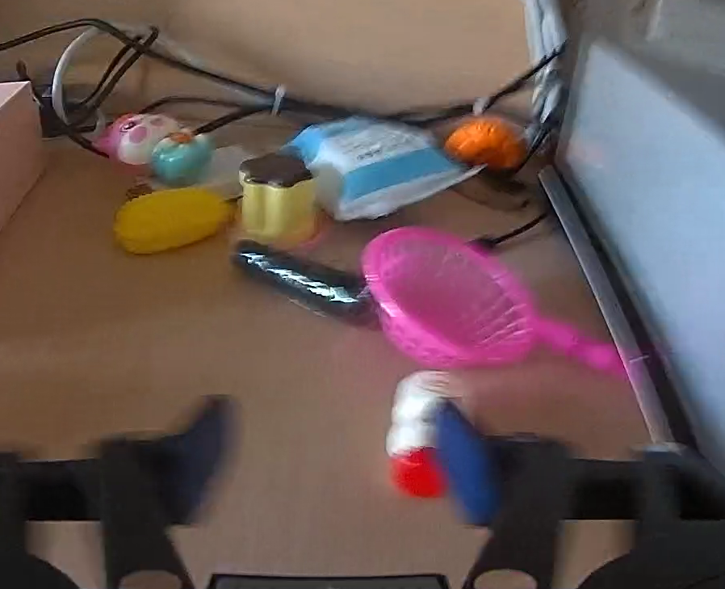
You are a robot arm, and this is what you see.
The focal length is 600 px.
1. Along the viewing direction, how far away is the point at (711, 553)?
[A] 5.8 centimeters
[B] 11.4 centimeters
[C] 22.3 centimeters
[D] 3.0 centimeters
[A]
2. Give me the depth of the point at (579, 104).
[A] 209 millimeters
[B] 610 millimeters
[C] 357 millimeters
[C]
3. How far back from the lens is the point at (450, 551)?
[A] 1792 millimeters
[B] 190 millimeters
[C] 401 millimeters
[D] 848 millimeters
[B]
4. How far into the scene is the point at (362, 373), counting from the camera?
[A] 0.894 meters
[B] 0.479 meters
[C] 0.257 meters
[C]
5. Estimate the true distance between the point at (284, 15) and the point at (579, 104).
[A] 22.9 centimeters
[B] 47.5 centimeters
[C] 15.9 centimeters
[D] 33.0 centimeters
[A]
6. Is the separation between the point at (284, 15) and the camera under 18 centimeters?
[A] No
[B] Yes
[A]
